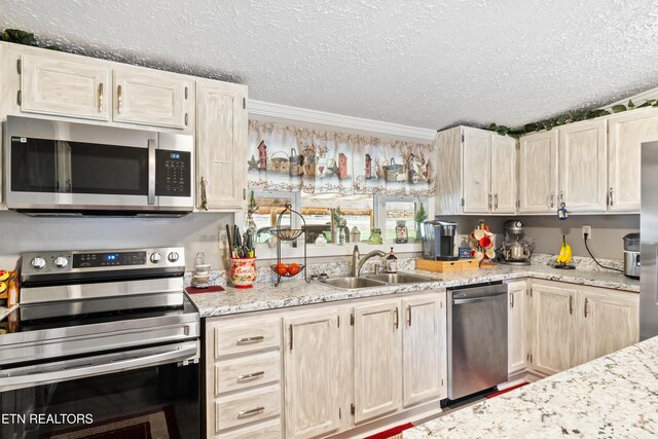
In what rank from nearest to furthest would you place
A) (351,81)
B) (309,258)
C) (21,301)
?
(21,301) < (351,81) < (309,258)

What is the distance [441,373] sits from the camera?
2605 mm

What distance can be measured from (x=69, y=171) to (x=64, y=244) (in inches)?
21.9

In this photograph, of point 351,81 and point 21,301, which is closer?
point 21,301

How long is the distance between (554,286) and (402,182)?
146cm

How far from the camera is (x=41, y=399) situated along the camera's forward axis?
1.42 meters

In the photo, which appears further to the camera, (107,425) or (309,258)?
(309,258)

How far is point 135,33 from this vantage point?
1775mm

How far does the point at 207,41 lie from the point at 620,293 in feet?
9.96

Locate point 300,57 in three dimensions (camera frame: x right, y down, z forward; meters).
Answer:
(-0.16, -0.91, 2.05)

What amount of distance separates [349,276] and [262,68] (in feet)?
5.36

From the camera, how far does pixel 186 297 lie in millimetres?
2100

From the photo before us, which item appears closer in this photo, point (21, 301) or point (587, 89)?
point (21, 301)

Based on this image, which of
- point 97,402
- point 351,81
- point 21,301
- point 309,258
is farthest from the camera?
point 309,258

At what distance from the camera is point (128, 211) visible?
1.98m

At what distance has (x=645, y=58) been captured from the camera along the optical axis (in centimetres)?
219

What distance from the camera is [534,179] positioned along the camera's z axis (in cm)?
339

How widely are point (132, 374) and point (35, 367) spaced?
1.13 feet

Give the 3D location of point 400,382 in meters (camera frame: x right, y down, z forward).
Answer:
(0.47, 1.08, 2.42)

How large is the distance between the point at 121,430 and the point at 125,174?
46.2 inches

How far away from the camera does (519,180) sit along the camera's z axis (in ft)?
11.6

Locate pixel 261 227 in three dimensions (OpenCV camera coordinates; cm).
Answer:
(-50, 6, 274)

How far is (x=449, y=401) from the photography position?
270cm
